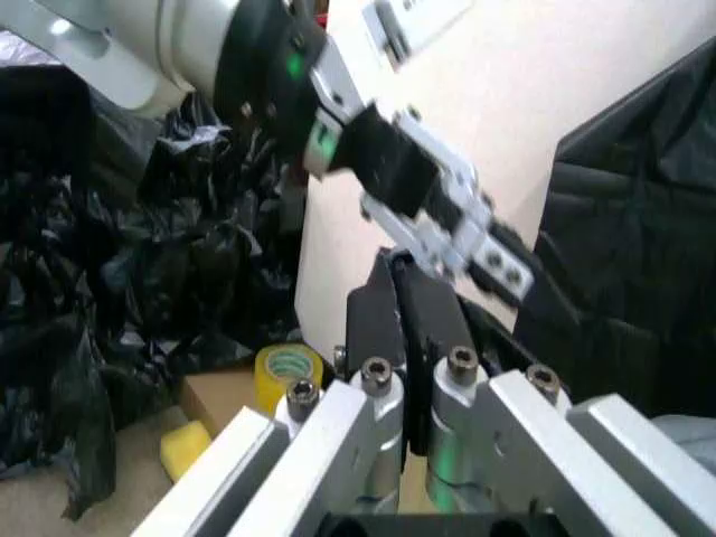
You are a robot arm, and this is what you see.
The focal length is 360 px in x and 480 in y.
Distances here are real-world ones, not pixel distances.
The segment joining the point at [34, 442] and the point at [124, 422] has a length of 118mm.
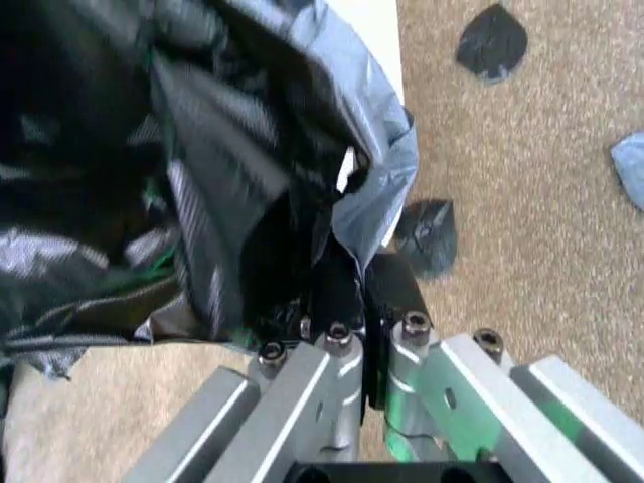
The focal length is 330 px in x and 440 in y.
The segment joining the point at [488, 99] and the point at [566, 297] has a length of 160mm.
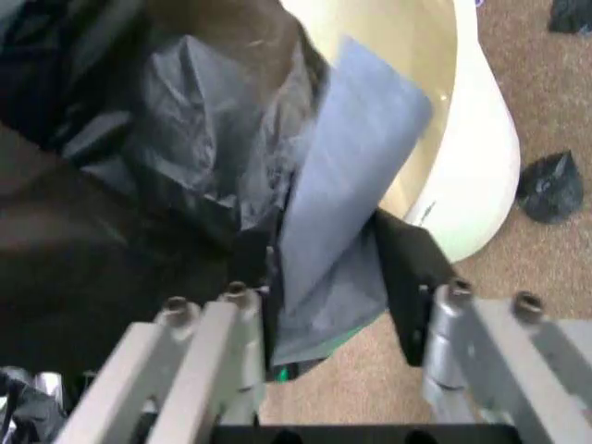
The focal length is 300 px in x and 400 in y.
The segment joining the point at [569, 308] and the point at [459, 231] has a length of 155mm.
